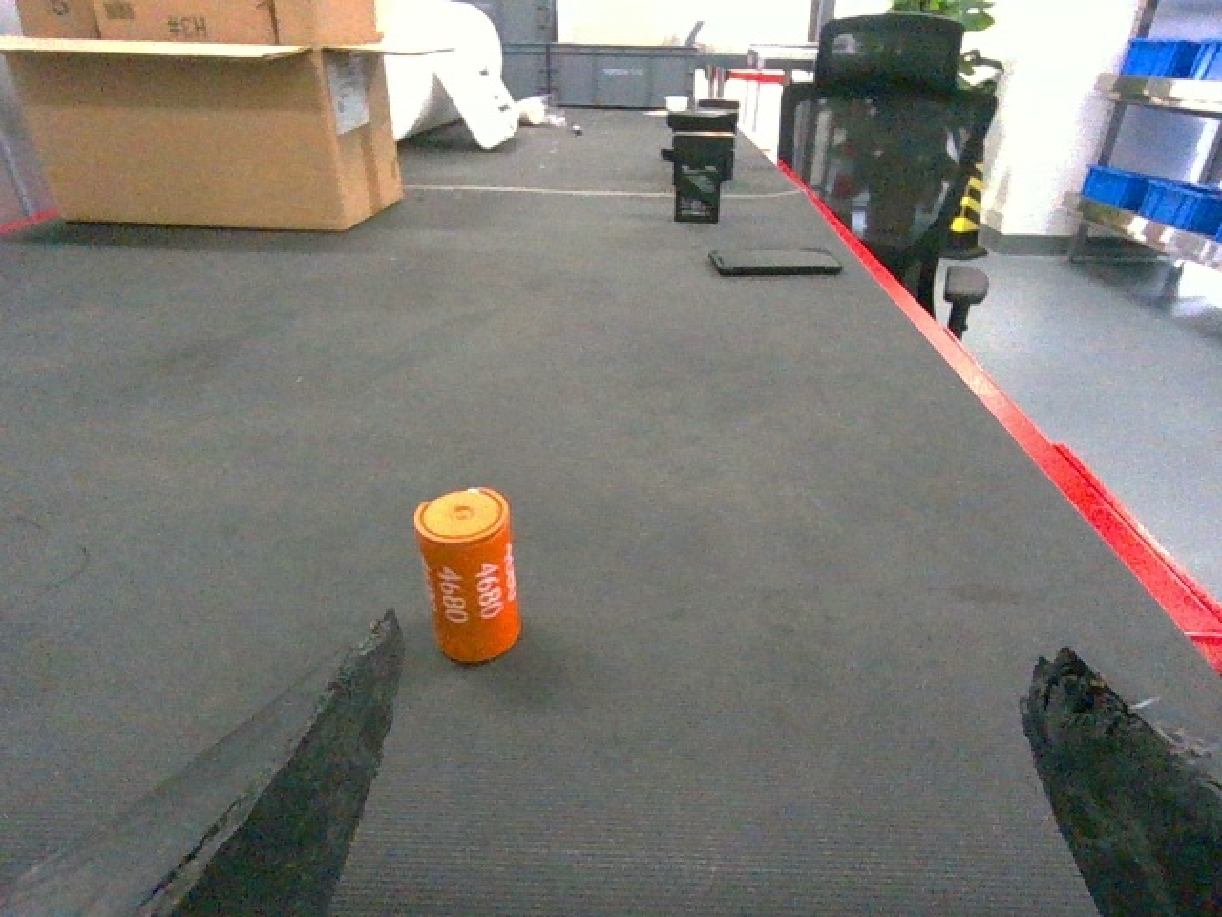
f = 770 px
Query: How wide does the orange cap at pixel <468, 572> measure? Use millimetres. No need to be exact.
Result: Approx. 41 millimeters.
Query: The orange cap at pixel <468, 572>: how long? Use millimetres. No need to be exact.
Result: Approx. 88 millimeters.
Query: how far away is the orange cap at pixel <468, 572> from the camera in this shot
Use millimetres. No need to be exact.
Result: Approx. 362 millimeters.
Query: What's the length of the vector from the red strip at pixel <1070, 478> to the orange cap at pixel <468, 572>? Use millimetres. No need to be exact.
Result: Approx. 467 millimeters.
